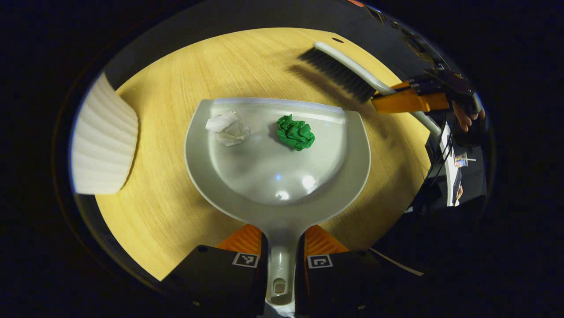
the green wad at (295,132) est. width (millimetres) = 48
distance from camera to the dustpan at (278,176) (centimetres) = 15.8
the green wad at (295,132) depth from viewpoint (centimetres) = 14.9
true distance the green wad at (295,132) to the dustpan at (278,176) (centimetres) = 5.9
